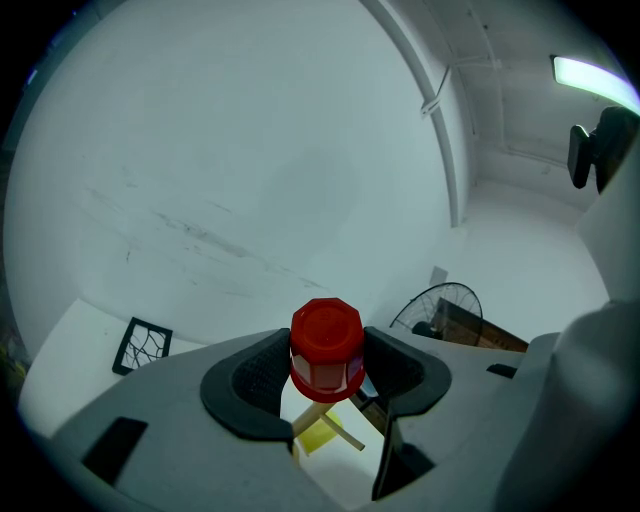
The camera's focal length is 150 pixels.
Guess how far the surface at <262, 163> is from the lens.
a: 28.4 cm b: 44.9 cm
a: 28.4 cm

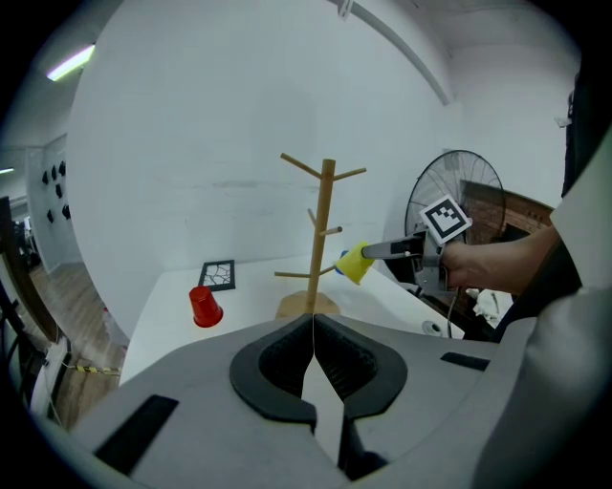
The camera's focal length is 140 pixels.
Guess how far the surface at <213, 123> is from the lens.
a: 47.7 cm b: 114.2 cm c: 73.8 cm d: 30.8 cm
d: 30.8 cm

